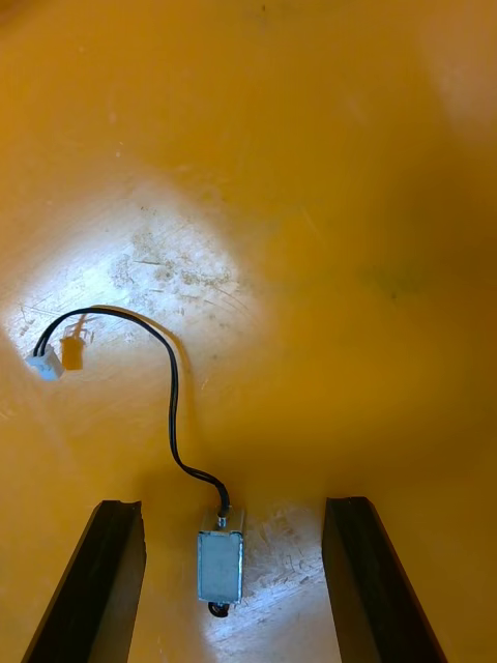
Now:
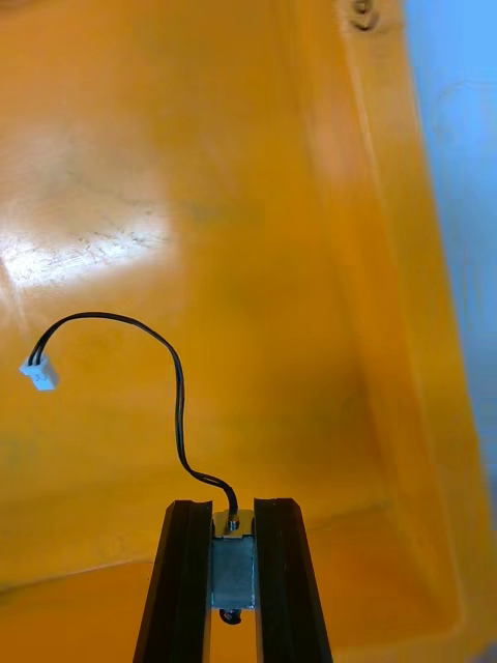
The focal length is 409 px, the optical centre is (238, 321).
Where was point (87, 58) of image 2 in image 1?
[148, 64]
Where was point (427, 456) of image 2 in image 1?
out of view
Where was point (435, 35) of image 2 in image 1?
out of view
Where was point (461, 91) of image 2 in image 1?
out of view
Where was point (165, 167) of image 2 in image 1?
[320, 214]
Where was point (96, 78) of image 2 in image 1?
[170, 92]
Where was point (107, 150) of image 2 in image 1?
[210, 211]
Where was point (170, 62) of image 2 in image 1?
[296, 28]
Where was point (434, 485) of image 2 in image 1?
out of view
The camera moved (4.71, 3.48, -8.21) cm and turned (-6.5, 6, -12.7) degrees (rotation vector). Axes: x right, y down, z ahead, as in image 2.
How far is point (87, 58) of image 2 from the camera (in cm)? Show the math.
In image 1: (148, 64)
Lens distortion: small
With the camera's turn undone = (148, 64) rotated by (6.5, -6, 12.7) degrees = (164, -33)
Parallax in y = -33 - 58 = -91 px
Pixels from centre = -33 - 321 = -354 px
Depth = (focal length * move down - pixels from centre * move ahead) / parallax = (409 * 3.48 - (-354) * (-8.21)) / (-91) = (1423.32 - 2906.34) / (-91) = -1483.02 / (-91) = 16.3 cm
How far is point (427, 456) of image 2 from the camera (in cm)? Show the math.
In image 1: out of view, so can't triangulate
Depth by eye ~ 13.6 cm
